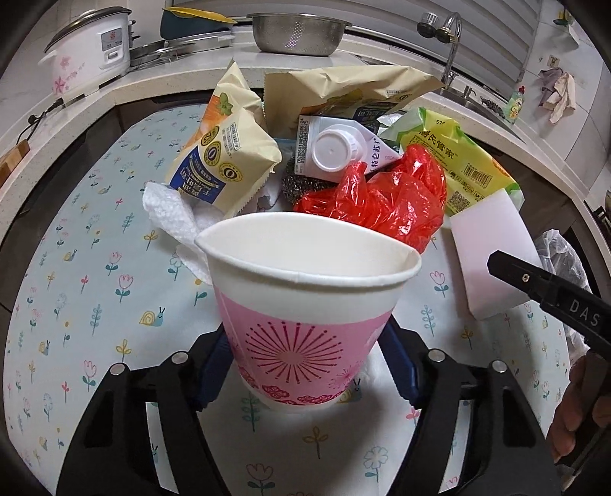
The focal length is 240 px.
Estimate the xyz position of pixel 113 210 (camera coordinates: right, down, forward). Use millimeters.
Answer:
(-203, -39, 184)

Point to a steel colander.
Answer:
(298, 30)

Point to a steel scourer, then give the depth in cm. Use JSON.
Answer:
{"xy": [294, 187], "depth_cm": 17.6}

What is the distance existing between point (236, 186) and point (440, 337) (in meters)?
0.176

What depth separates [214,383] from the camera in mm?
73

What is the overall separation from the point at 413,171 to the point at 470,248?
9.0cm

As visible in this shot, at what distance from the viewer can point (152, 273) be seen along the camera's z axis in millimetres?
151

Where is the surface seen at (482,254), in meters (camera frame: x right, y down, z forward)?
(0.146, 0.006, 0.156)

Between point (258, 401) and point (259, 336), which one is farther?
point (258, 401)

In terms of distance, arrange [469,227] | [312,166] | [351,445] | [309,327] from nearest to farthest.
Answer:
[309,327], [351,445], [312,166], [469,227]

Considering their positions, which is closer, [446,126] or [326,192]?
[326,192]

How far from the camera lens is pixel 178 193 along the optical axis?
15.0 centimetres

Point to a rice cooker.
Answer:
(88, 50)

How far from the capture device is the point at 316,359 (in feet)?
0.242

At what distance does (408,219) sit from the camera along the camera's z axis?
0.366ft

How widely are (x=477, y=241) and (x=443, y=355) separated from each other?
141mm

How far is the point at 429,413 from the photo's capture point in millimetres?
48

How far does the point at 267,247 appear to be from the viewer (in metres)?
0.113

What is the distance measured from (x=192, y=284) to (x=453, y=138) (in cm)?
27.0

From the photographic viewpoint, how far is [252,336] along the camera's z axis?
0.074 metres

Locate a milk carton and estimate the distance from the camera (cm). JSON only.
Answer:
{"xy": [336, 149], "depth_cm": 13.1}
